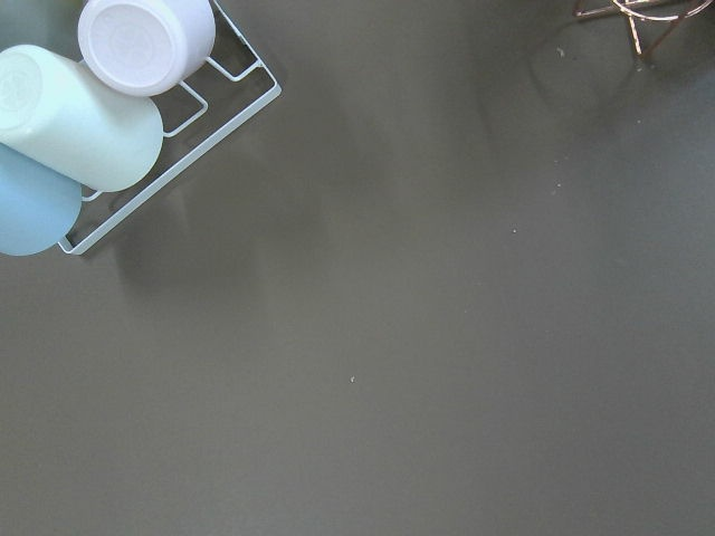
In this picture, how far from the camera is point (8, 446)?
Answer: 17.5in.
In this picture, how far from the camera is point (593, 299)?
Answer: 15.3in.
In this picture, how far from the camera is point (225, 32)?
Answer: 17.3in.
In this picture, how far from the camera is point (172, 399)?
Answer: 16.9in.
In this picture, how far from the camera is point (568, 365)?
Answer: 15.3in.
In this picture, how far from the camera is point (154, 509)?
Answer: 16.7in.
